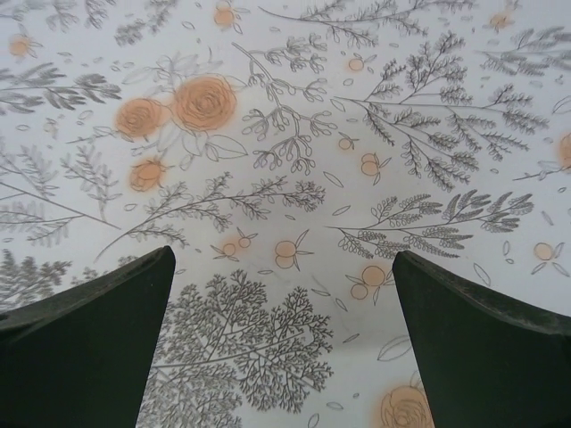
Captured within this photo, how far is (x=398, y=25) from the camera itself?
0.739ft

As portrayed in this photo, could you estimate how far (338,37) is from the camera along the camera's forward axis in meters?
0.224

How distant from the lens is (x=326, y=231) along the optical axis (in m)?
0.190

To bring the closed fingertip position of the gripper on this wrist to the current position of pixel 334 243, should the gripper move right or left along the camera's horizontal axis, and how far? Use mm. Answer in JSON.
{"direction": "right", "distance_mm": 27}

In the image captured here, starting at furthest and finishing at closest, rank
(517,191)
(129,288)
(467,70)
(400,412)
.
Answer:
(467,70)
(517,191)
(400,412)
(129,288)

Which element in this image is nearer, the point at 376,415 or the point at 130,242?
the point at 376,415

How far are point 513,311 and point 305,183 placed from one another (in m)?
0.130

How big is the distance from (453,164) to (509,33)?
0.330 ft

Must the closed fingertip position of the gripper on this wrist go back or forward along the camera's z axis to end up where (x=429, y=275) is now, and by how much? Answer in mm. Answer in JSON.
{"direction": "back", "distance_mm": 36}

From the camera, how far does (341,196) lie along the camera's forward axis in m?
0.195

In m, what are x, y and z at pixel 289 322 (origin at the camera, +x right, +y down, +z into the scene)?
(0.001, 0.056, 0.178)

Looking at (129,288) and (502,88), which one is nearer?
(129,288)

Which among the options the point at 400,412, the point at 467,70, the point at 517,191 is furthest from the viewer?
the point at 467,70

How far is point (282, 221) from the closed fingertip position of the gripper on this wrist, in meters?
0.046

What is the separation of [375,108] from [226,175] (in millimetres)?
97

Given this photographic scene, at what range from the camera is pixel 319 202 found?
0.639 ft

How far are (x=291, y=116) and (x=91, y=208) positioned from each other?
0.128 metres

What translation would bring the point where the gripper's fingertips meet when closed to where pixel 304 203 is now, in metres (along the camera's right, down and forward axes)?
(0.011, -0.024, 0.046)

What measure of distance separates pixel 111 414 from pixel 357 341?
0.374 ft

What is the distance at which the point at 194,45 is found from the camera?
0.747 ft

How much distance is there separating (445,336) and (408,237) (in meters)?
0.091

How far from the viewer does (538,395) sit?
6.6 centimetres

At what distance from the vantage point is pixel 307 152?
20.3cm

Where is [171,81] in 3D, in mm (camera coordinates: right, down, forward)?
(-73, -83, 221)

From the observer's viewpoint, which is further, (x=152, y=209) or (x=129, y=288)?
(x=152, y=209)

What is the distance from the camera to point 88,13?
0.784 ft

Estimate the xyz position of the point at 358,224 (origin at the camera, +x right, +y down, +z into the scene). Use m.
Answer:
(0.038, 0.006, 0.190)
